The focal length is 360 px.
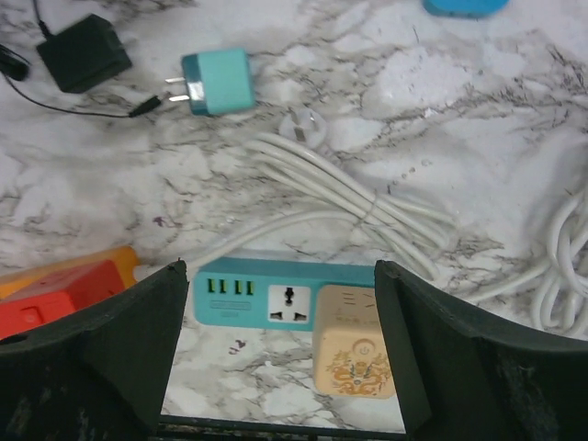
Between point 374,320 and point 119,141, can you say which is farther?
point 119,141

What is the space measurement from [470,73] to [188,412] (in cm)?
40.1

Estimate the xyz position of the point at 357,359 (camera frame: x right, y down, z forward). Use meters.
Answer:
(0.040, 0.089, 0.233)

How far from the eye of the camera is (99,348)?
0.270ft

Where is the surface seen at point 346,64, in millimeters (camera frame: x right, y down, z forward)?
(37, -118, 267)

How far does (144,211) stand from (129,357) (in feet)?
0.754

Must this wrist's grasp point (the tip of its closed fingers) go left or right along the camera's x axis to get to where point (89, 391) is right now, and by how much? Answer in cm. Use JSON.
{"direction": "left", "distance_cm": 4.0}

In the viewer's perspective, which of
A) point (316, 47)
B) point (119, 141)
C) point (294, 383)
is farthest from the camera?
point (294, 383)

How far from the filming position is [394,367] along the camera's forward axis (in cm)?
12.3

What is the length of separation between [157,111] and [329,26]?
14.6 centimetres

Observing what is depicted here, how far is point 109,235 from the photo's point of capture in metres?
0.313

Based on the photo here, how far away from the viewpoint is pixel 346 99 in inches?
10.78

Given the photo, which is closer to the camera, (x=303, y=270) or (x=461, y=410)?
(x=461, y=410)

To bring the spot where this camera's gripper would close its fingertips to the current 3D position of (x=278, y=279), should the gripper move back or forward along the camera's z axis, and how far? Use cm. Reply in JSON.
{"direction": "forward", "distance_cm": 13.7}

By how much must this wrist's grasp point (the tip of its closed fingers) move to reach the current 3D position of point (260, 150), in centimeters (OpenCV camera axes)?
(-1.8, -6.8, 9.2)

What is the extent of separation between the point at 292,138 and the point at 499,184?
0.564ft

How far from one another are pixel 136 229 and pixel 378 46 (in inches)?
9.62

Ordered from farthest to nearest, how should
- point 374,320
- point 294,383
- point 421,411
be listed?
point 294,383
point 374,320
point 421,411

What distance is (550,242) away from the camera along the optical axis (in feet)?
0.886

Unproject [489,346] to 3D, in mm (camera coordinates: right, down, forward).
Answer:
(34, 22, 62)

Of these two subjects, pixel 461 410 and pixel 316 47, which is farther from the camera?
pixel 316 47

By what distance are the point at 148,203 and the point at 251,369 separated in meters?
0.184

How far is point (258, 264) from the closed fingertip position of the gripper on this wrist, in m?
0.158

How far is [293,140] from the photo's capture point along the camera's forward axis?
25.6cm

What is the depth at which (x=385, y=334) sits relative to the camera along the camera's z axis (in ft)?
0.444

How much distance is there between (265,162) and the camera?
9.88 inches

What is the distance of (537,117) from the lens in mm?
273
